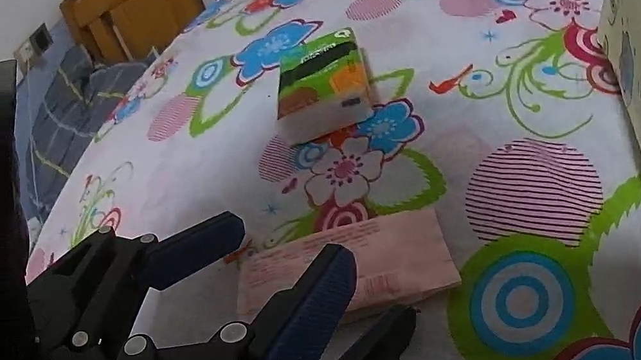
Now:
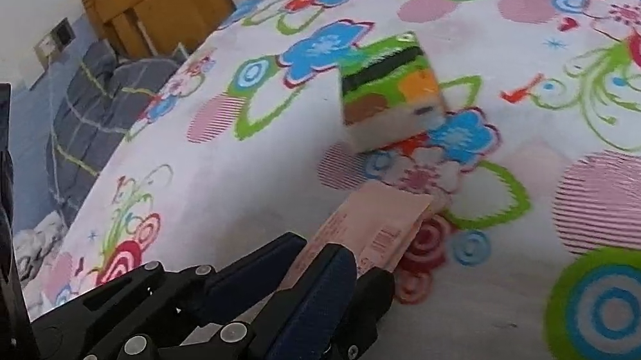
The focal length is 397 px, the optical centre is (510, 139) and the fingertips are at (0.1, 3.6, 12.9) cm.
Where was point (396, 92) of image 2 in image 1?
[327, 86]
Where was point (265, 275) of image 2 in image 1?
[206, 251]
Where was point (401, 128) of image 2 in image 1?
[331, 120]
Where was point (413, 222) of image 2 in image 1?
[334, 209]
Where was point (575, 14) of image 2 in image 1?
[514, 6]
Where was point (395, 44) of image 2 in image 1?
[331, 40]
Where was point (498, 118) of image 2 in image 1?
[424, 108]
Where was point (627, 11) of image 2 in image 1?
[568, 1]
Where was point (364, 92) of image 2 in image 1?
[297, 86]
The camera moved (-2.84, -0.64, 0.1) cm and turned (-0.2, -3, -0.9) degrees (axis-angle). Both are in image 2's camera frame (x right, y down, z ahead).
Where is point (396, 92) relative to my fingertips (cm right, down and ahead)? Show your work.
Match in image 1: (327, 86)
Lens distortion: too large to triangulate
Depth ≈ 19.4 cm
Right of the camera ≈ -5.7 cm
Down from the camera ≈ -2.4 cm
Offset = (right, down, depth) − fingertips = (-5.7, -2.4, 19.4) − (0.1, 3.6, 12.9) = (-5.8, -6.0, 6.5) cm
Is that point where the fingertips would close? no
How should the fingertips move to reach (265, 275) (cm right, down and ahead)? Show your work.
Match in image 1: (206, 251)
Lens distortion: too large to triangulate
Depth ≈ 12.4 cm
Right of the camera ≈ -9.4 cm
Down from the camera ≈ 5.2 cm
Offset = (right, down, depth) − fingertips = (-9.4, 5.2, 12.4) − (0.1, 3.6, 12.9) = (-9.5, 1.6, -0.5) cm
Is that point where the fingertips would close? no
